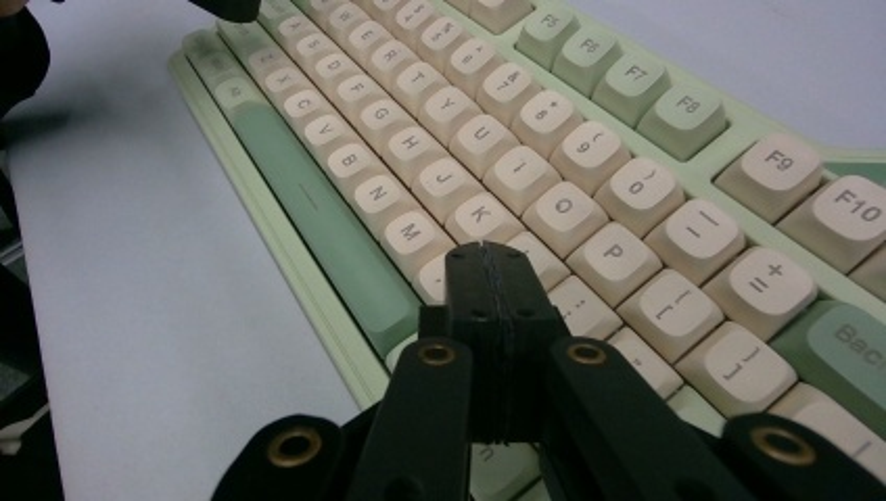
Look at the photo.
the Enter key at pixel (x=832, y=343) / the long green spacebar at pixel (x=366, y=280) distance (meters) ... 0.111
the long green spacebar breadth (meters) ... 0.017
farther one between the Enter key and the keyboard ... keyboard
